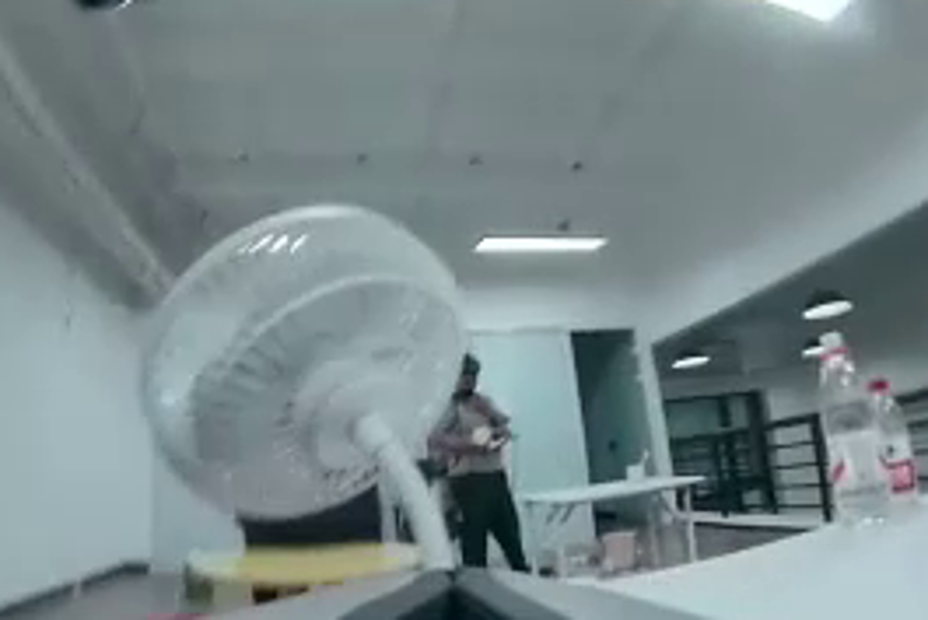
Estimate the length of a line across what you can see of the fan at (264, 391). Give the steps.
Physical size ≈ 14.3 cm
Edge pixels: (173, 470), (428, 251)
Size in the image = √((428 - 173)² + (470 - 251)²) = 336 px
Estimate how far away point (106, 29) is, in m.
2.689
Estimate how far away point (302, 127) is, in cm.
398.9
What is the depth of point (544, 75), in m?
3.665
